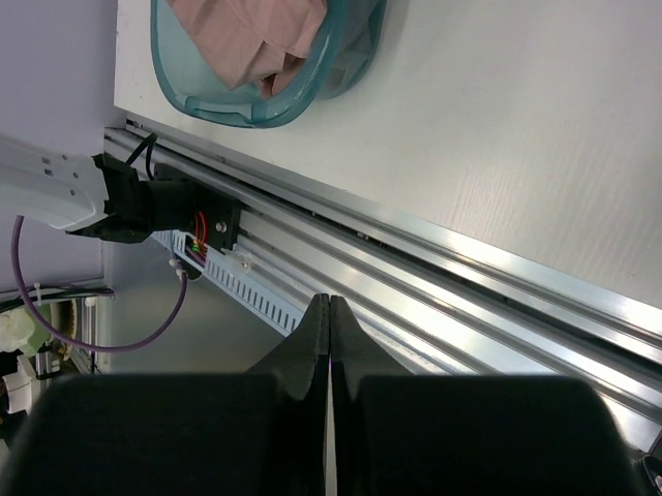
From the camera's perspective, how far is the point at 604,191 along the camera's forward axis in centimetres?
23.8

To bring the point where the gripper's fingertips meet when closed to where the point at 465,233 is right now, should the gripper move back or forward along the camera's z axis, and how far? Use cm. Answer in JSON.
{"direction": "forward", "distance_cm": 14.7}

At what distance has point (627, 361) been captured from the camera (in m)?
0.24

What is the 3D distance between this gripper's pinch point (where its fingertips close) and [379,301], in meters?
0.21

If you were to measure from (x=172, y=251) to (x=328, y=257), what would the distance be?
305mm

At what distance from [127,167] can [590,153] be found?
436mm

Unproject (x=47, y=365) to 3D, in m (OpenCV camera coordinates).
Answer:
(-0.827, 0.324, 1.149)

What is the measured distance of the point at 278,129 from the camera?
1.360 feet

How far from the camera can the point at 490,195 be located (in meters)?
0.28

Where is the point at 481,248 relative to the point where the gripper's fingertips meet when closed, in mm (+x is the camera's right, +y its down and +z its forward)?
(107, -22, 143)

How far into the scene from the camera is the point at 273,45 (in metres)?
0.28

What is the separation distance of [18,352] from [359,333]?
1508 mm

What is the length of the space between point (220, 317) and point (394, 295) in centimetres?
27.1

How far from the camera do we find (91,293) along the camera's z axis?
0.76 m

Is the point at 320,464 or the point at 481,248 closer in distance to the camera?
the point at 320,464

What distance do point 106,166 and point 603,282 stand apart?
452mm

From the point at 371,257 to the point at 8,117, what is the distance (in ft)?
2.03

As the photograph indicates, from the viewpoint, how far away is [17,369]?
1.22 m

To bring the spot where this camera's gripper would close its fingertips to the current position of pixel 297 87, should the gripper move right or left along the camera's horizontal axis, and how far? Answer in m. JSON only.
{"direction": "left", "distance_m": 0.024}

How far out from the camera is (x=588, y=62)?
236 mm

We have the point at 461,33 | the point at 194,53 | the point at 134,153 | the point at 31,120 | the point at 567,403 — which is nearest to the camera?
the point at 567,403

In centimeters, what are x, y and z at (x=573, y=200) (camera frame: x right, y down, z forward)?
(14.8, -3.2, 24.9)

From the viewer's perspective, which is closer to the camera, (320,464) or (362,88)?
(320,464)

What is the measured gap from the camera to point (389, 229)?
1.145 feet

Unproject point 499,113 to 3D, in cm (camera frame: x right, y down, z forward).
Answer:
(11.1, -9.4, 27.2)

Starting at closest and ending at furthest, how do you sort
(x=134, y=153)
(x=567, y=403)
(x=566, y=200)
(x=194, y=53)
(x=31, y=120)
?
(x=567, y=403) < (x=566, y=200) < (x=194, y=53) < (x=134, y=153) < (x=31, y=120)

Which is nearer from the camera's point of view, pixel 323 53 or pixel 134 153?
pixel 323 53
